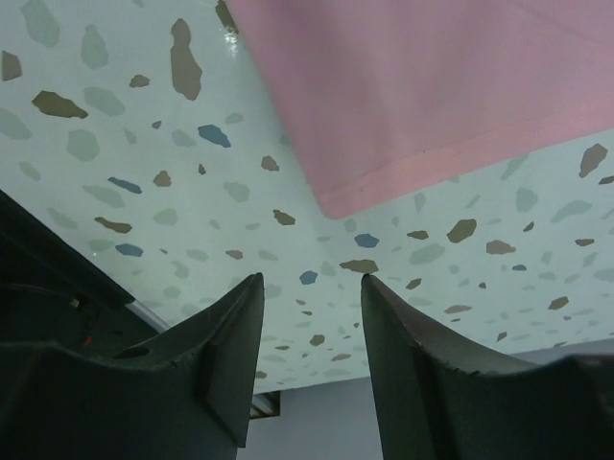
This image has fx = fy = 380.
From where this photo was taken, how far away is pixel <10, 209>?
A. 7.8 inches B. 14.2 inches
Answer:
A
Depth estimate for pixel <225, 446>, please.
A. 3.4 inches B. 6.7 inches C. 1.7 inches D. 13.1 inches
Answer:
A
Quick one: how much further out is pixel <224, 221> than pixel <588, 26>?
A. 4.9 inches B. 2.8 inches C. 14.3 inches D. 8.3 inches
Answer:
B
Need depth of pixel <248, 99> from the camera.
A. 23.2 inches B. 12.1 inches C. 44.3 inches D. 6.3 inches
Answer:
D
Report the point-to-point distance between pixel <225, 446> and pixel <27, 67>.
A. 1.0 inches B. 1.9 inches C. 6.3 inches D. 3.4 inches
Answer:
C
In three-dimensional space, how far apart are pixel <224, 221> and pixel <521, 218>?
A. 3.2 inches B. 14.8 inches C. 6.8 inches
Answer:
C
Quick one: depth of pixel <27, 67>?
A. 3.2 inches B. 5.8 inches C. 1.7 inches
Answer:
B
